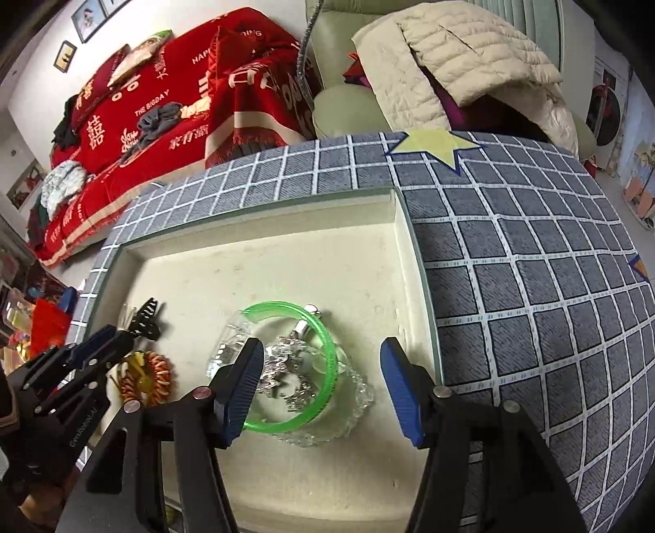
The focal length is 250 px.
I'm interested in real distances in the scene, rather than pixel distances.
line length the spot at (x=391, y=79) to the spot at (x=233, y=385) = 60 centimeters.
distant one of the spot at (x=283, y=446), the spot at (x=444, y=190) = The spot at (x=444, y=190).
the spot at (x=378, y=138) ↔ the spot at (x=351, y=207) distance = 15 centimeters.
